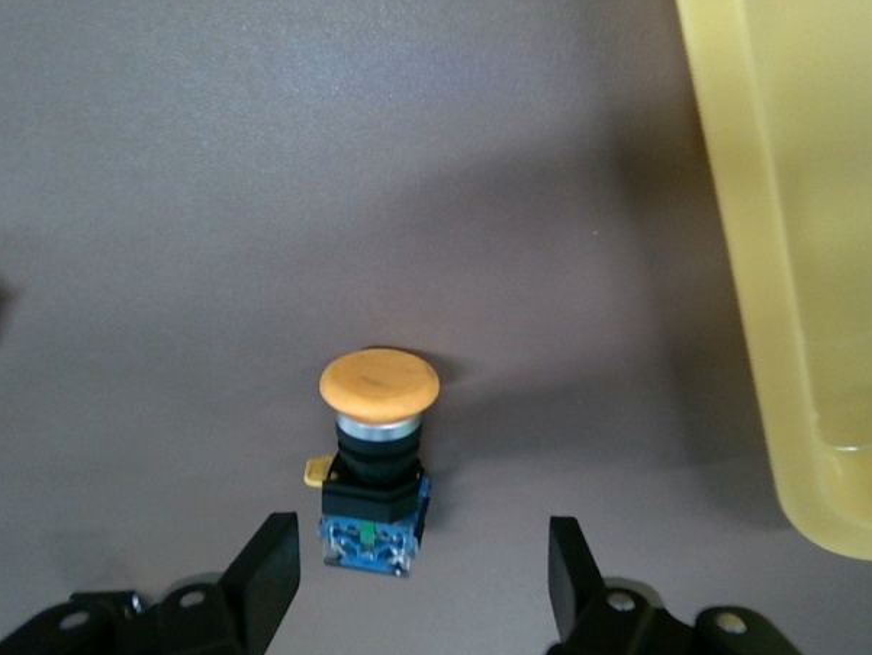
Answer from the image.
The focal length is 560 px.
The sideways and vertical offset from the gripper's axis to the yellow tray located at (x=811, y=71) is 108 mm to the right and 134 mm up.
The gap from the gripper tips to the yellow button located at (x=376, y=385) is around 49 mm.
The forward offset of the yellow tray located at (x=811, y=71) from the gripper's fingertips along the gripper's pointing direction is 6 mm.
